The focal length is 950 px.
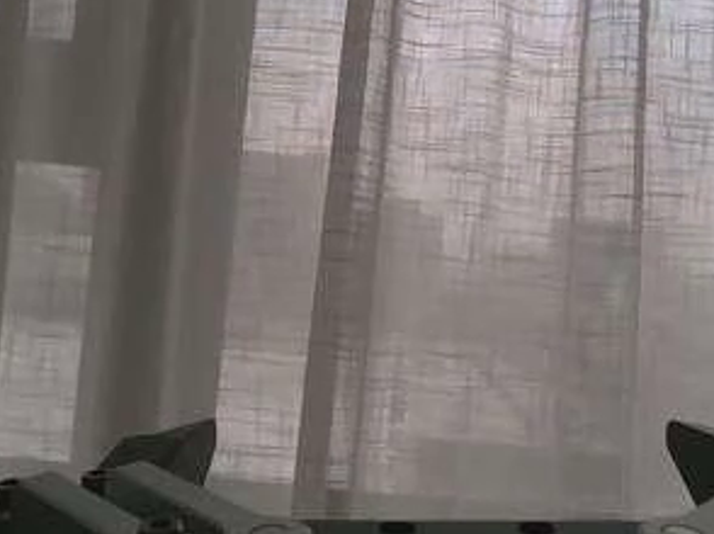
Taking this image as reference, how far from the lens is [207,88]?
82.6cm

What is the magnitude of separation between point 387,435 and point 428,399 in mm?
47

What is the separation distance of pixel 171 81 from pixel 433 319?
30.7cm

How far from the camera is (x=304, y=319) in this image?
0.842 m

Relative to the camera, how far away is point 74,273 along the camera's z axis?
831 mm

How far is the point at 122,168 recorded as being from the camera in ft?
2.703

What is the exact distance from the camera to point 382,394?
819 millimetres

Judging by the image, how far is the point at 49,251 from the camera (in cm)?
82.1

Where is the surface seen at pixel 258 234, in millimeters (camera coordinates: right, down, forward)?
(-86, -29, 842)

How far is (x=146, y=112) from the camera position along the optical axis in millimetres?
825

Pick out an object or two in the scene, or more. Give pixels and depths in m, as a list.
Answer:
- sheer fabric (605,71): 0.771 m

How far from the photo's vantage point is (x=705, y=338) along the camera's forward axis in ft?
2.761

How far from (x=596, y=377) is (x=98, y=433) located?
424mm

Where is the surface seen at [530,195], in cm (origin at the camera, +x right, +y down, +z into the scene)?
(15.4, -6.3, 83.5)

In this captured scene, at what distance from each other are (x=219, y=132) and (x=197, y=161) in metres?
0.032
